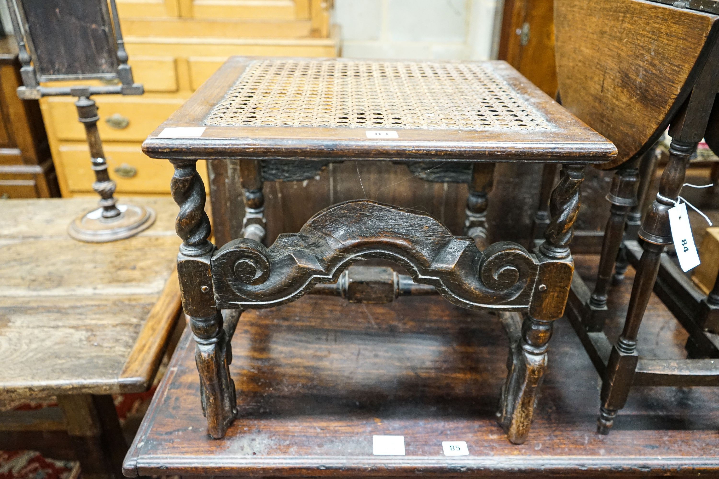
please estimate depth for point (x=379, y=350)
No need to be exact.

41 inches

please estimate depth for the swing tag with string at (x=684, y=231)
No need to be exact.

31 inches

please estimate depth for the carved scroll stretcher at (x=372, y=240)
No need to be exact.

31 inches

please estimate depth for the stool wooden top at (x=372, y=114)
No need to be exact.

32 inches

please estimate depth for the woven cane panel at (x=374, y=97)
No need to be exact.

35 inches

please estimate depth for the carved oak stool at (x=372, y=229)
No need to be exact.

31 inches

